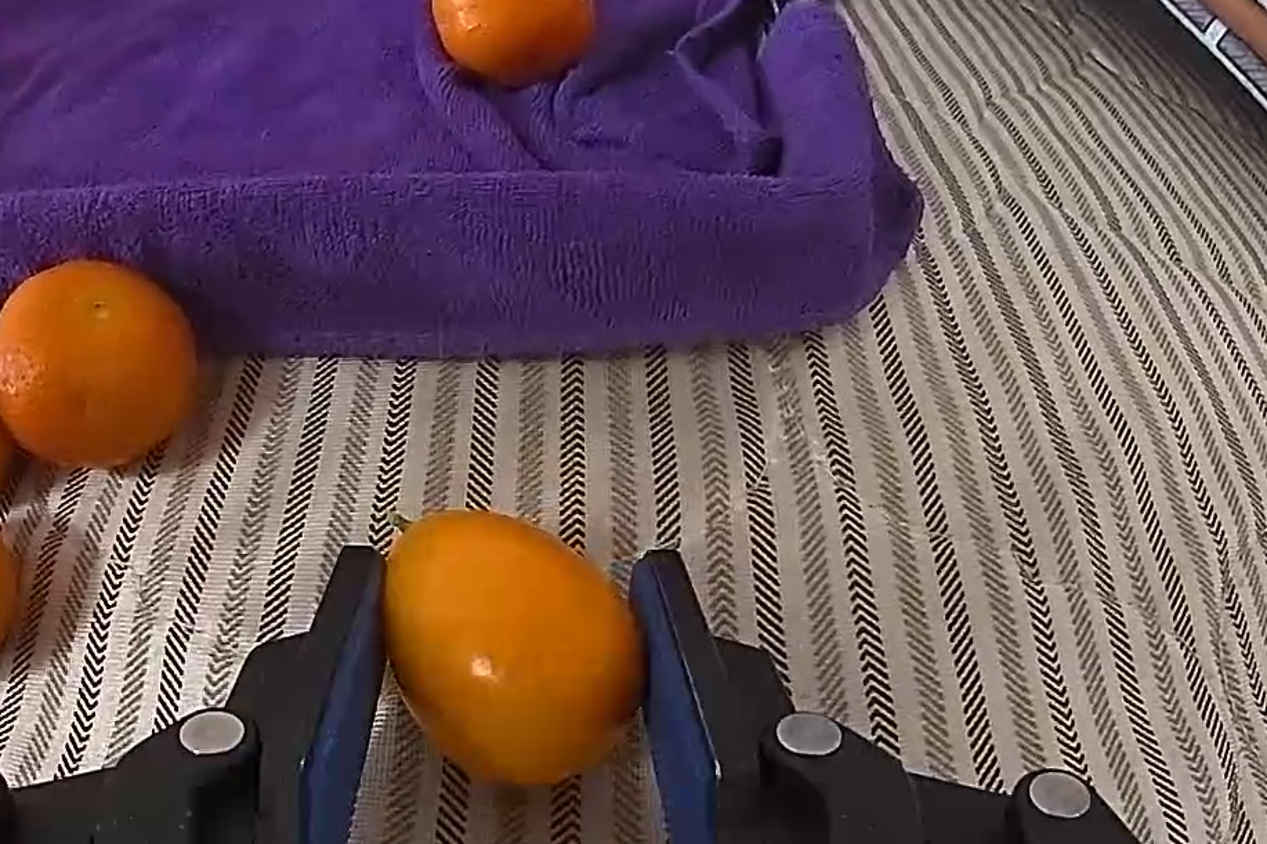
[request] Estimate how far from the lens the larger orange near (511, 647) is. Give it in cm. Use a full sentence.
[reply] The larger orange near (511, 647) lies at roughly 9.6 cm from the camera.
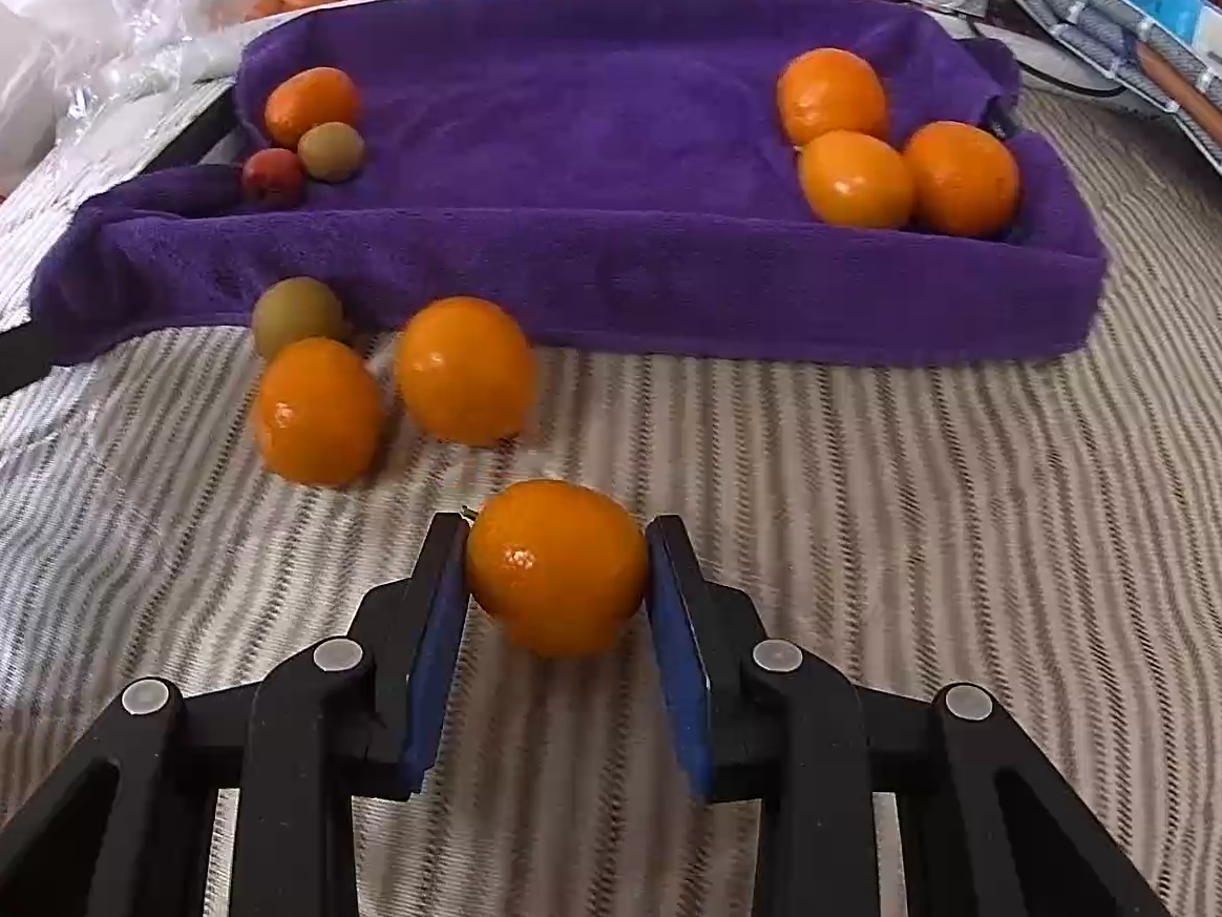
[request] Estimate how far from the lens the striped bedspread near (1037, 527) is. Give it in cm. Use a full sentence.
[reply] The striped bedspread near (1037, 527) lies at roughly 12.0 cm from the camera.
